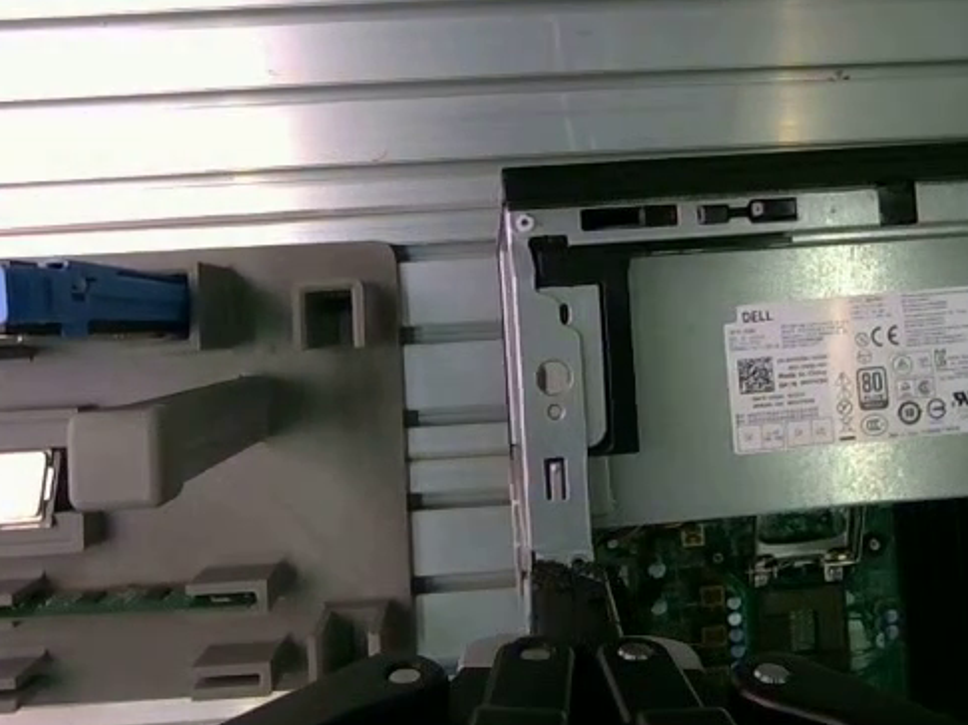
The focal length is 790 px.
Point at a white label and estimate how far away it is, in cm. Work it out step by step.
Location: (879, 365)
Endpoints: (852, 298), (864, 441)
Size in pixels = sqrt((864 - 852)^2 + (441 - 298)^2) = 144 px
True size: about 4.1 cm
Distance from the camera = focal length * true size / size in pixels = 790 * 4.1 / 144 = 22.5 cm
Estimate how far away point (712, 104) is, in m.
0.386
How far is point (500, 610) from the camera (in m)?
0.372
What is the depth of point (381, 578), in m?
0.365
